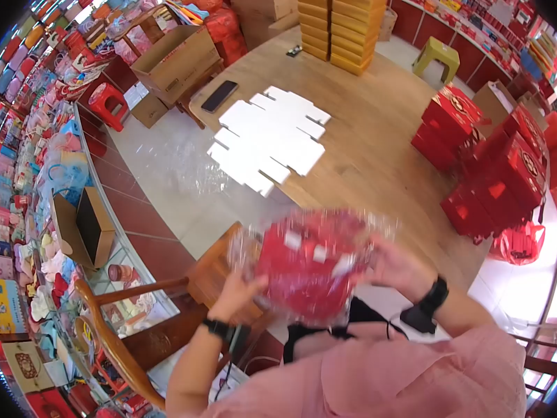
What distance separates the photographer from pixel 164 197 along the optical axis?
142.1cm

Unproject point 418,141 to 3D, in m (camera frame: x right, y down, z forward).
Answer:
(0.457, -0.225, 0.569)

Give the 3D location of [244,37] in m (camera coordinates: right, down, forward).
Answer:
(-0.312, -1.530, 1.435)

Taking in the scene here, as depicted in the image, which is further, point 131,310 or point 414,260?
point 131,310

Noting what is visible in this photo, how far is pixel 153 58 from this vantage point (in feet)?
2.88

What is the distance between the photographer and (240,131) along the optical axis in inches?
25.99

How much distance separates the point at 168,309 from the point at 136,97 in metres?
1.76

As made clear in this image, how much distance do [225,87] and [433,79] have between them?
1823 millimetres

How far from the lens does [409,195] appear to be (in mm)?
567

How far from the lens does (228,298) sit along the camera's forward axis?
0.38 m

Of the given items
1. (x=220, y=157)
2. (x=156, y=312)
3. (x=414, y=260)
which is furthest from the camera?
(x=156, y=312)

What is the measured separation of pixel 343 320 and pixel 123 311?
3.306ft

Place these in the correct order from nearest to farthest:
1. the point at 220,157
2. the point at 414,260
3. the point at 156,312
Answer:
the point at 414,260
the point at 220,157
the point at 156,312

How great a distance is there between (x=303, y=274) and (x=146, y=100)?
2.05 m

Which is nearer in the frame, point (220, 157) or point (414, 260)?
point (414, 260)

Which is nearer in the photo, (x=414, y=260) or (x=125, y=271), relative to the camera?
(x=414, y=260)

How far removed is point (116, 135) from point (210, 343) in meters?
2.41

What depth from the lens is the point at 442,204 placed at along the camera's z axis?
1.786 ft

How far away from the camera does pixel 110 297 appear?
44.9cm

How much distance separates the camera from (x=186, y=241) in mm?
1390

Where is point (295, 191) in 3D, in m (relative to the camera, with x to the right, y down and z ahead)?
(0.049, -0.048, 0.602)

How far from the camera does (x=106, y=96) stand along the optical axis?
1389mm

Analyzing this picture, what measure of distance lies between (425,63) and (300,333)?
219.6 cm
